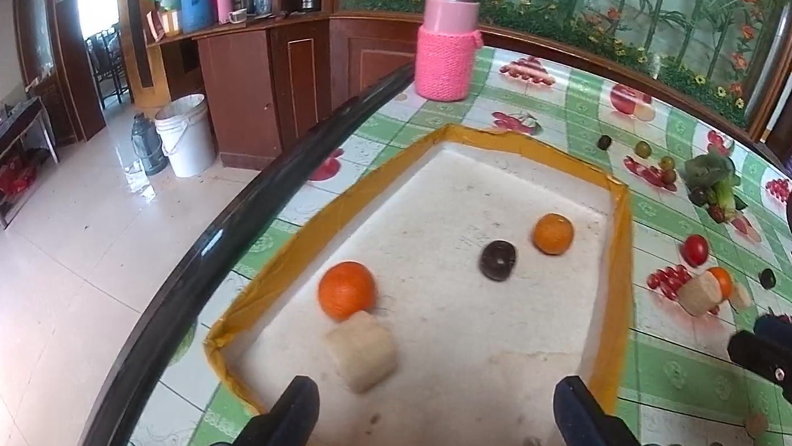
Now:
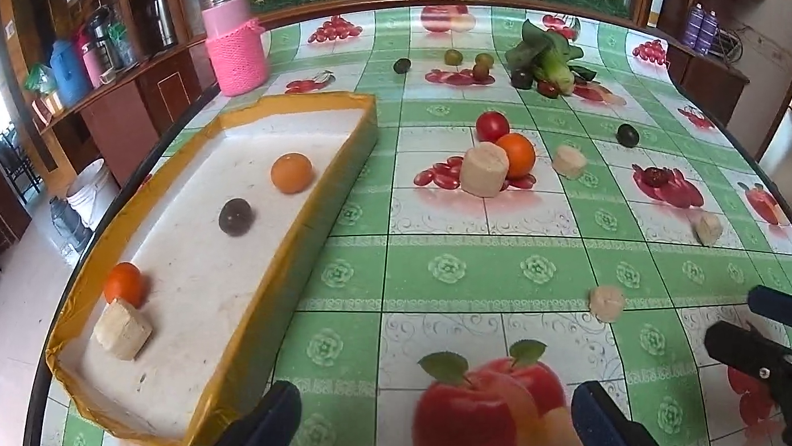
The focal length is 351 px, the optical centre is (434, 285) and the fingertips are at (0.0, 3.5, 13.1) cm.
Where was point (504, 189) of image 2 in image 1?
[705, 312]
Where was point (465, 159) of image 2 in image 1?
[687, 278]
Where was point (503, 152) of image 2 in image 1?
[718, 284]
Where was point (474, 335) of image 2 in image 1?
[692, 434]
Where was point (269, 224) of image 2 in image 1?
[530, 280]
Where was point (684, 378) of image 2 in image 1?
out of view
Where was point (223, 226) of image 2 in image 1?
[484, 264]
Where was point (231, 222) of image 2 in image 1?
[500, 265]
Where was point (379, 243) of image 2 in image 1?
[630, 336]
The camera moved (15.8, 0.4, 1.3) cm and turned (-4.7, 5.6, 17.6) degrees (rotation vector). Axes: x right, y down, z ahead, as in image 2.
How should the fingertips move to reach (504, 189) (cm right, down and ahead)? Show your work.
Same point in image 1: (705, 312)
Lens distortion: too large to triangulate
Depth ≈ 25.6 cm
Right of the camera ≈ 5.3 cm
Down from the camera ≈ -7.3 cm
From the fingertips = (right, down, depth) - fingertips = (5.3, -7.3, 25.6) - (0.0, 3.5, 13.1) = (5.3, -10.8, 12.5) cm
Between the fingers? no
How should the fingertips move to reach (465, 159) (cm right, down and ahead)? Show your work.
Same point in image 1: (687, 278)
Lens distortion: too large to triangulate
Depth ≈ 23.3 cm
Right of the camera ≈ 2.1 cm
Down from the camera ≈ -8.7 cm
From the fingertips = (right, down, depth) - fingertips = (2.1, -8.7, 23.3) - (0.0, 3.5, 13.1) = (2.1, -12.2, 10.2) cm
Between the fingers? no
